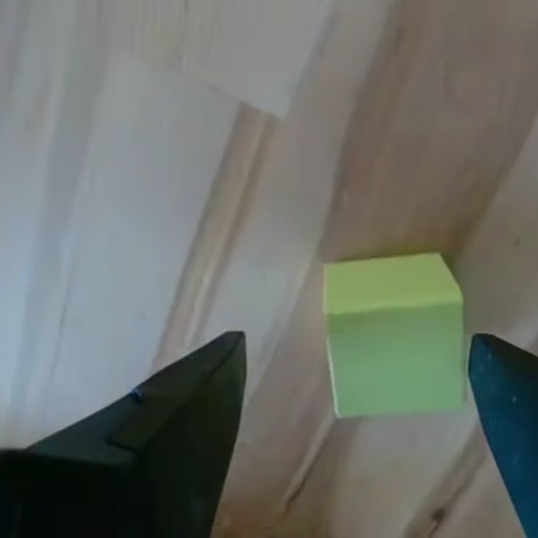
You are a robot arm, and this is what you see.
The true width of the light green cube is 1.2in.
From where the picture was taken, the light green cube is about 4.3in away.
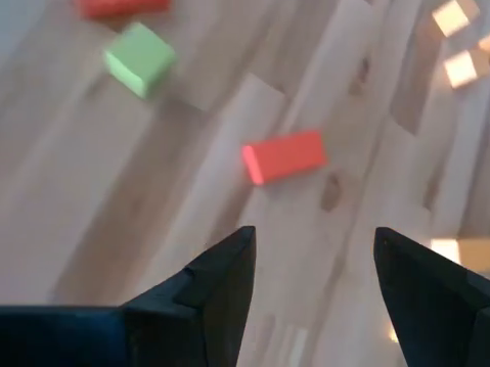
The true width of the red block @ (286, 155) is 1.2in.
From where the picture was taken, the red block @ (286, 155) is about 10.1in away.
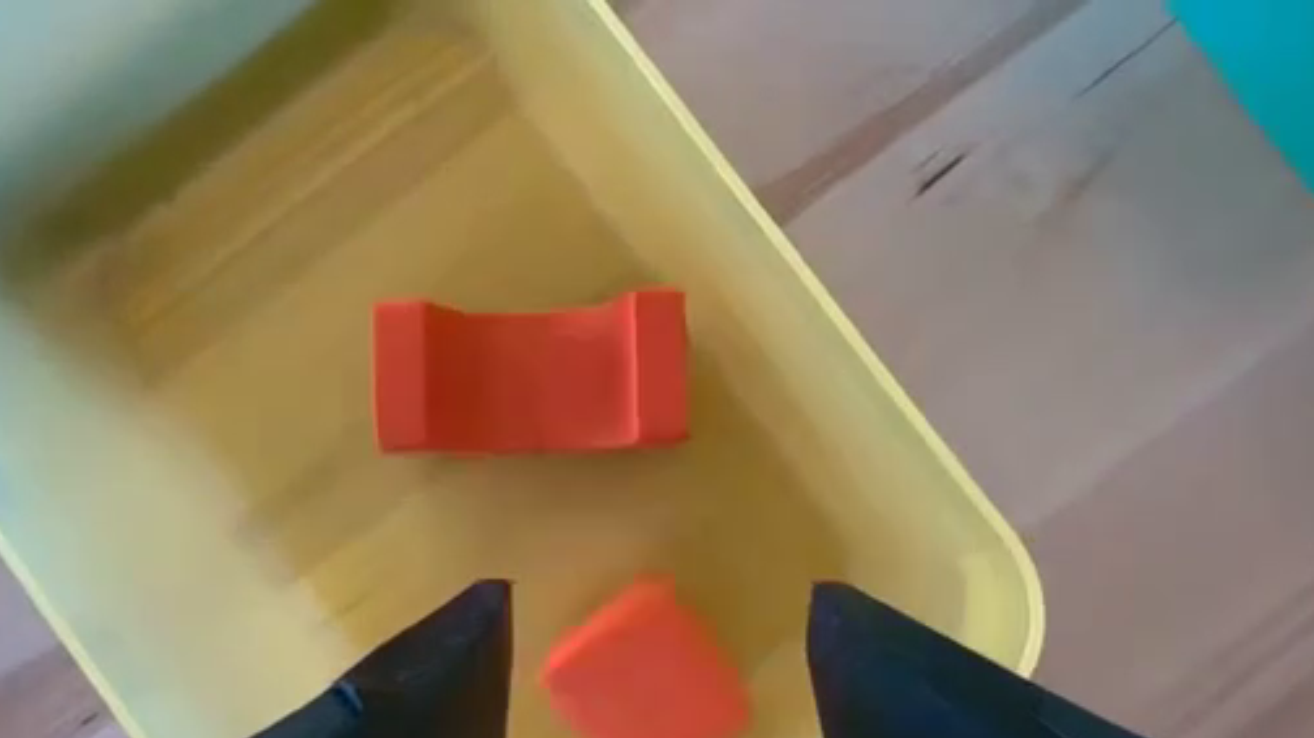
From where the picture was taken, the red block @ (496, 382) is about 6.6in away.
